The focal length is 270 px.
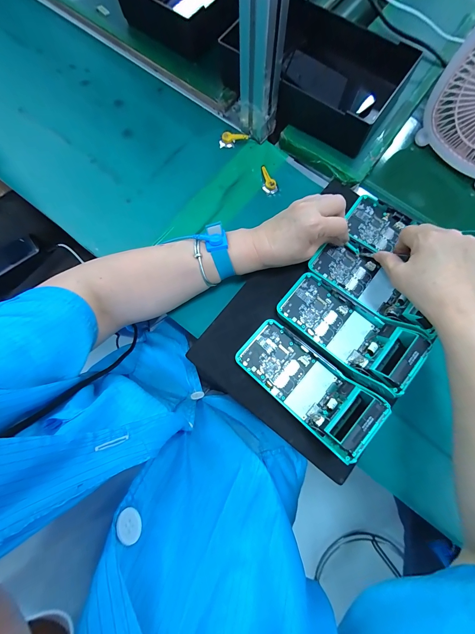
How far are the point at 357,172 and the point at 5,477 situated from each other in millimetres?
506

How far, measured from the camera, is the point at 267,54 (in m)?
0.32

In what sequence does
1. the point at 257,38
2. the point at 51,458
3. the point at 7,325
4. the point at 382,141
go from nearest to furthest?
the point at 51,458, the point at 7,325, the point at 257,38, the point at 382,141

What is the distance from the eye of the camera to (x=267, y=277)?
0.38m

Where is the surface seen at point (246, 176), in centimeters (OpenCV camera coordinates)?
(1.6, -22.1, 42.0)

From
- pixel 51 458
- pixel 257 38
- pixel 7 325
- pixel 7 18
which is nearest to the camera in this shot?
pixel 51 458

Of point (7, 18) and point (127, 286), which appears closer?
point (127, 286)

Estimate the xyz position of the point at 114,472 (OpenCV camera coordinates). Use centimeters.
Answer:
(-7.7, 9.8, 17.3)

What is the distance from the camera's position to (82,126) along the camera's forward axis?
44.7cm

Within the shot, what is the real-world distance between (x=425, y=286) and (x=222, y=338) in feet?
0.78

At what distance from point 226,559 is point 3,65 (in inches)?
30.57

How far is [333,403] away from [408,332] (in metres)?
0.12

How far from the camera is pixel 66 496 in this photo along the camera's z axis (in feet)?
0.50

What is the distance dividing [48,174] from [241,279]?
0.35 m

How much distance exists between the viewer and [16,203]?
0.52 m

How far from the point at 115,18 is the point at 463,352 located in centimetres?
75.1

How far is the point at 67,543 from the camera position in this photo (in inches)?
6.95

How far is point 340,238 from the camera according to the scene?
33.6 centimetres

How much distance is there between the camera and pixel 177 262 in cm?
32.8

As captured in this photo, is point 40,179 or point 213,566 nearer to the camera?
point 213,566

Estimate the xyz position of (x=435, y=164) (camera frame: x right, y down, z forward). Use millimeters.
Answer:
(342, -262, 443)

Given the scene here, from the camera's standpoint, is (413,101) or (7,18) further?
(7,18)

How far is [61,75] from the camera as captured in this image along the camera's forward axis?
0.46 meters
